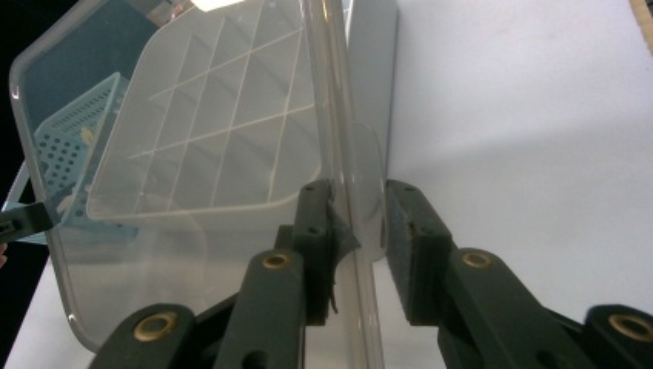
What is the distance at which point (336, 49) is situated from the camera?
0.11 m

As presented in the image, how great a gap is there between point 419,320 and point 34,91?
0.34 meters

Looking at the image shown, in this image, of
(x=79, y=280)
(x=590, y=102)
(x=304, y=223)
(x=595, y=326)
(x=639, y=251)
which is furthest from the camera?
(x=79, y=280)

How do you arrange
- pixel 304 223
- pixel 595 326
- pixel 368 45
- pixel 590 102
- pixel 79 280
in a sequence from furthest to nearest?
pixel 79 280 > pixel 368 45 > pixel 590 102 > pixel 304 223 > pixel 595 326

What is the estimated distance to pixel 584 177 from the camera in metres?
0.18

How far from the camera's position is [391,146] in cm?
25.3

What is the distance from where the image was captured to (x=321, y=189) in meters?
0.10

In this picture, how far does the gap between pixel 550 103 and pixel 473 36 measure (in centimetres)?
8.6

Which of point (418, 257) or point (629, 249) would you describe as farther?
point (629, 249)

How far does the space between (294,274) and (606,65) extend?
229 millimetres

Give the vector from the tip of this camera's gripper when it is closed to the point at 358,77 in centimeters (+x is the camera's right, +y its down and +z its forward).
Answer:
(1.3, -7.8, 11.0)

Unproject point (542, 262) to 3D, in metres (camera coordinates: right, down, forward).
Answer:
(0.115, 0.041, 0.176)

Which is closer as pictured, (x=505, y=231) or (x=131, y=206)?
(x=505, y=231)

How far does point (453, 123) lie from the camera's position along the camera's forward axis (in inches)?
9.13

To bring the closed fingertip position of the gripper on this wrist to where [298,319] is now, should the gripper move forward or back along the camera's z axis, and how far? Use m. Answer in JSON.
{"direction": "back", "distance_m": 0.058}

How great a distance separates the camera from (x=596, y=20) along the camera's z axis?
20.6 cm

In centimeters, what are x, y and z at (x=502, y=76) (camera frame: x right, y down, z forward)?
(12.2, -7.5, 22.9)

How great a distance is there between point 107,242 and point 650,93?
38.5cm

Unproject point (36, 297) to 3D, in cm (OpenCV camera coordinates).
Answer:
(-47.6, 18.6, 54.7)

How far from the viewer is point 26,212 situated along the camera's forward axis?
25.8 cm

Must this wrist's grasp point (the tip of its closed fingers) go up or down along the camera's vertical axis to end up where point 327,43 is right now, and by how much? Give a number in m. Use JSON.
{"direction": "up", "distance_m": 0.052}

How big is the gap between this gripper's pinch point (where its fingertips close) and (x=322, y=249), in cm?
3.9

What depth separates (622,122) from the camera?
178 millimetres

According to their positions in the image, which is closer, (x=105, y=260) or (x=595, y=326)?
(x=595, y=326)

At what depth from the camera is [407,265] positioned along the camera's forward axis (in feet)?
0.26

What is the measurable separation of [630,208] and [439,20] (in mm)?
196

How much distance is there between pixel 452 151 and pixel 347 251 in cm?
16.1
